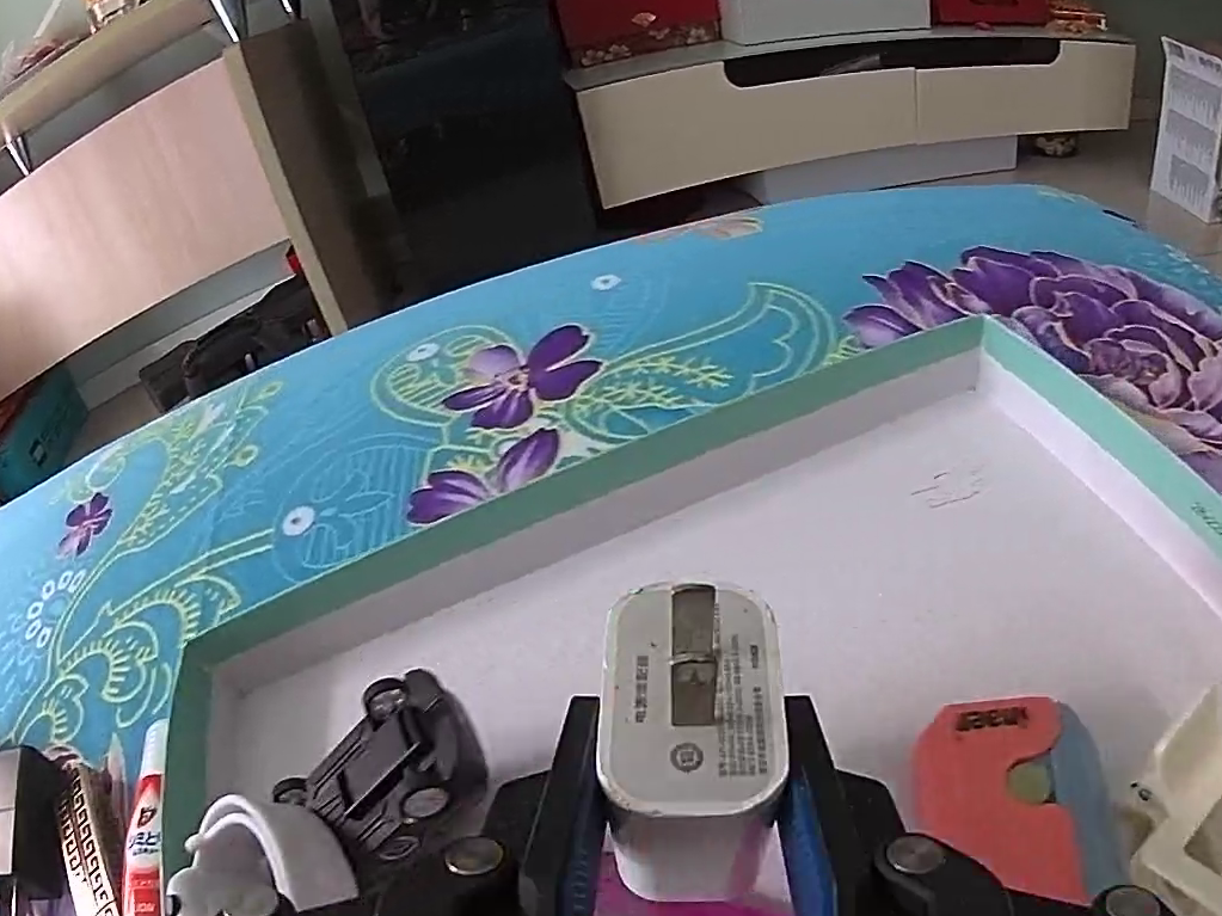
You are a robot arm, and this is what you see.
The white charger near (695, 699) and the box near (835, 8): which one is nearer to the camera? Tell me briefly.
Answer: The white charger, it seems.
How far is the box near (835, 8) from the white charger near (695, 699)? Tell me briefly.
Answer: Roughly 142.9 centimetres in a straight line.
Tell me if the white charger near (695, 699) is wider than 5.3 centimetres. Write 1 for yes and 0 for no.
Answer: 0
